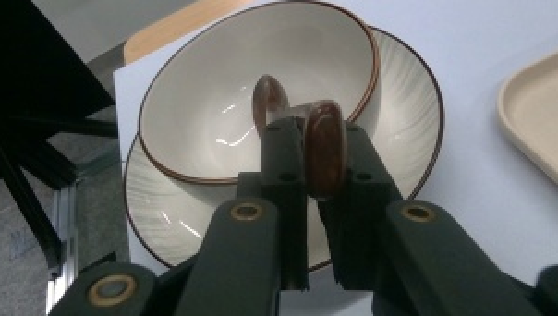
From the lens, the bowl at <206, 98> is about 22.5 centimeters away.
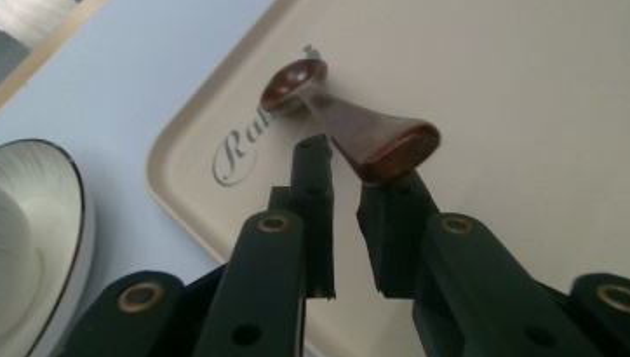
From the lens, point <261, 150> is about 21.5 centimeters away.
